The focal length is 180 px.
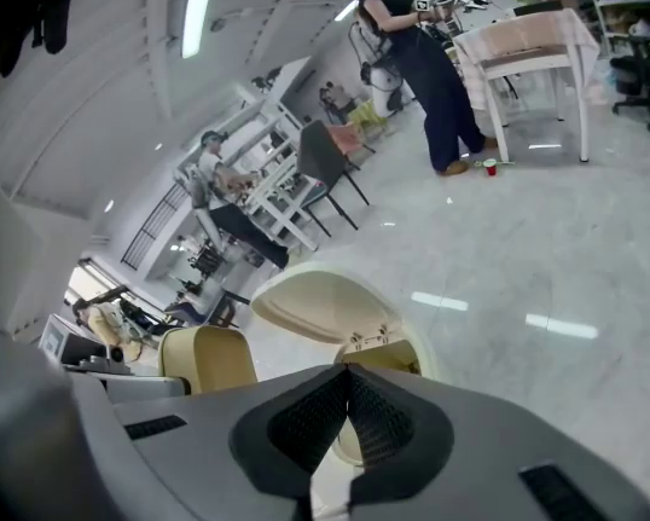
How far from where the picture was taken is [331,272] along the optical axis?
201 mm

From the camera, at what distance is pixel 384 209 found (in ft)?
4.380

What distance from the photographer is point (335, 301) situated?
25.2cm

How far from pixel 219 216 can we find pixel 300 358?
136.8 centimetres

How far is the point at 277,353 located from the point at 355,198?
1608 mm

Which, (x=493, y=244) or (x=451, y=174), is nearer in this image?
(x=493, y=244)

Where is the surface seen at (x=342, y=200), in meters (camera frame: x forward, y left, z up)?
(2.097, -0.197, 0.712)

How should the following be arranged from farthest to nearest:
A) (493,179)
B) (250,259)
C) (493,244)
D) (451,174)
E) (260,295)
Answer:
1. (250,259)
2. (451,174)
3. (493,179)
4. (493,244)
5. (260,295)

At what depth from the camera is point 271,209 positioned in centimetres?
150.6

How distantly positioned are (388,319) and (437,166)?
1284mm

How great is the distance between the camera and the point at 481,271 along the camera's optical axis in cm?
56.0

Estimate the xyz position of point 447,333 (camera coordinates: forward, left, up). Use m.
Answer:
(0.530, -0.429, -0.254)

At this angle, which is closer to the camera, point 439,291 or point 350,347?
point 350,347

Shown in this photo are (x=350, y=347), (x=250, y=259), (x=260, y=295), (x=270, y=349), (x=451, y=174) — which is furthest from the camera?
(x=250, y=259)

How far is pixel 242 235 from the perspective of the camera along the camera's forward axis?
1.665 m

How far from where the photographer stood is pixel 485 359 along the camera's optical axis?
15.31 inches

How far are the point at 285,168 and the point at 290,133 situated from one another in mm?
2189

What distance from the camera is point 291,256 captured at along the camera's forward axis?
203.9cm

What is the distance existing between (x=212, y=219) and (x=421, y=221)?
5.483 ft

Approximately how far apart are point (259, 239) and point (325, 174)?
36.06 inches

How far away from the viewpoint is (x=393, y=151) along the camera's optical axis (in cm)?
207.5

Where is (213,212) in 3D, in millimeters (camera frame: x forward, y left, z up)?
(1517, 1001, 436)

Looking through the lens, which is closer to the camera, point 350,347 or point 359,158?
point 350,347
